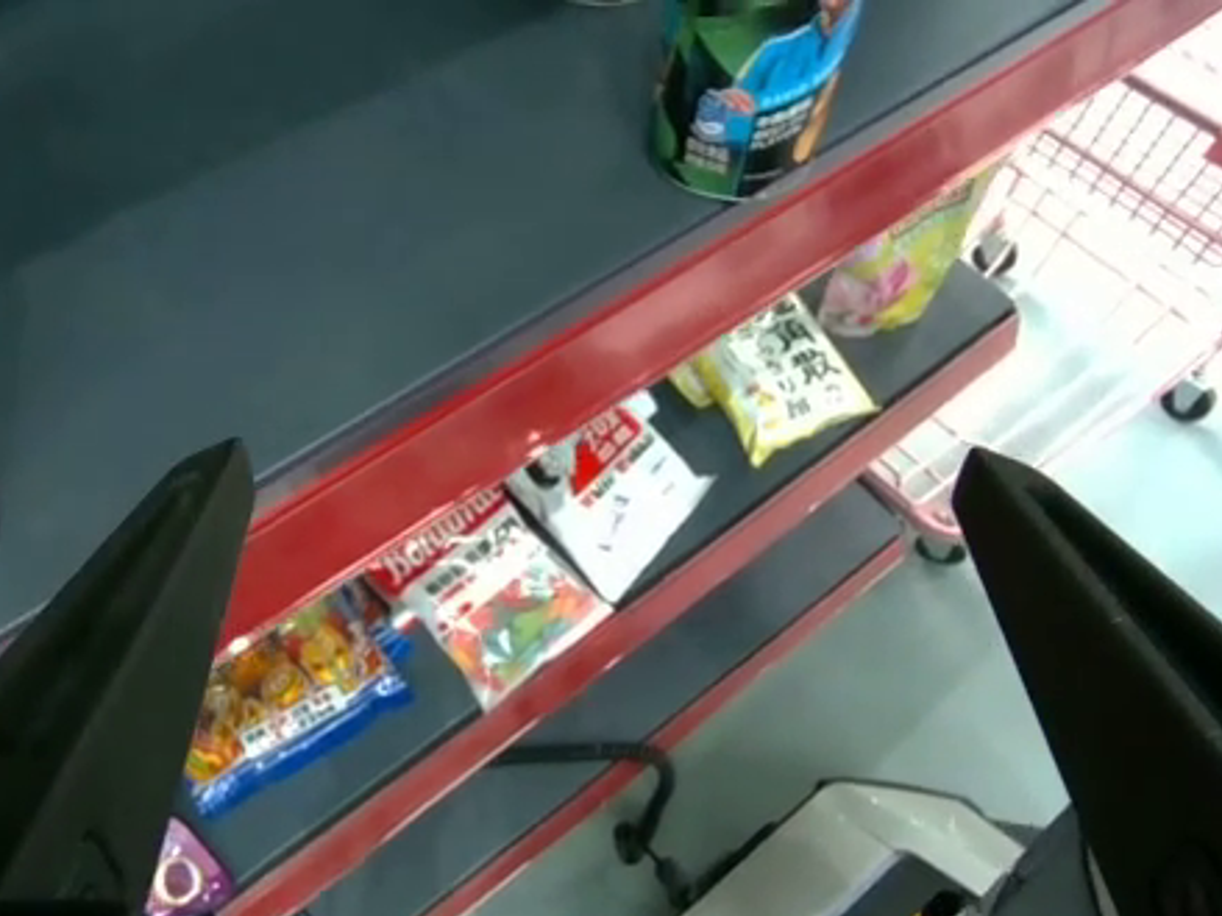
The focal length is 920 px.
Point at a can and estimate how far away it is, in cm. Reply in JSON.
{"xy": [755, 51], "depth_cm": 30.4}
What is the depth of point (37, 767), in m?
0.075
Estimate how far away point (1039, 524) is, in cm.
10.4
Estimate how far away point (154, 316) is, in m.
0.328
